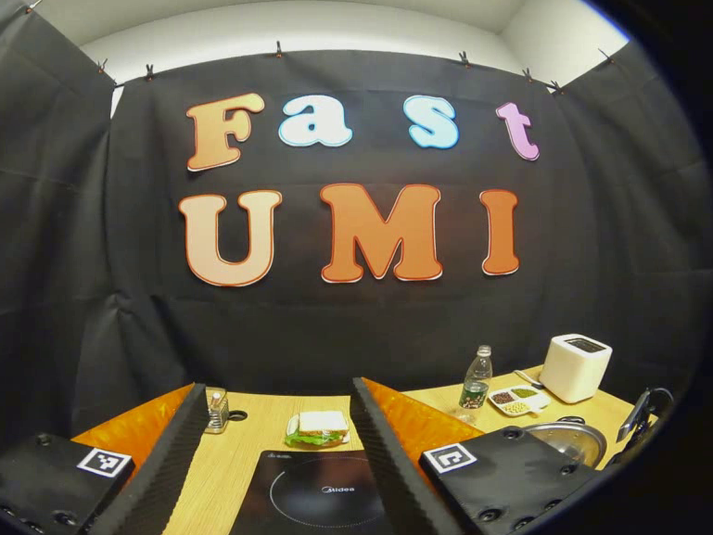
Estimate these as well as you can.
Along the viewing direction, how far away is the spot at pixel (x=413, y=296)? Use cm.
90.4
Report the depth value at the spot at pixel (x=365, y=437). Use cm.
11.7
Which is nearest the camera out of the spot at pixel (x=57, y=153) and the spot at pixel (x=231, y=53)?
spot at pixel (x=57, y=153)
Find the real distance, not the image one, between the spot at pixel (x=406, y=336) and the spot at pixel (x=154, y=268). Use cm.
86.3
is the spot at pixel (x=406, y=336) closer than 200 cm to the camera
Yes
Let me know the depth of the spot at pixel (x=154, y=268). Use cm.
82.0
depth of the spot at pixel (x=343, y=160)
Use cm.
91.0
